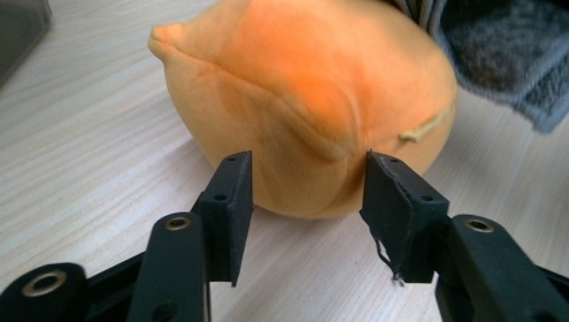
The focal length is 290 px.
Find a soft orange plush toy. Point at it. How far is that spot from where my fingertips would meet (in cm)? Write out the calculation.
Where the fingertips would meet: pixel (311, 177), depth ≈ 11.2 cm
Soft orange plush toy: pixel (310, 81), depth ≈ 10.9 cm
Ahead = object depth - fingertip depth = 10.9 - 11.2 = -0.3 cm
Right of the fingertips ≈ 0.0 cm
Down from the fingertips ≈ -3.6 cm
Distance = sqrt(ahead^2 + right^2 + down^2) = sqrt((-0.3)^2 + 0.0^2 + (-3.6)^2) = 3.6 cm
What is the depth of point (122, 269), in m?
0.06
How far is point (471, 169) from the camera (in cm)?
22.2
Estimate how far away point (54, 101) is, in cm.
17.9
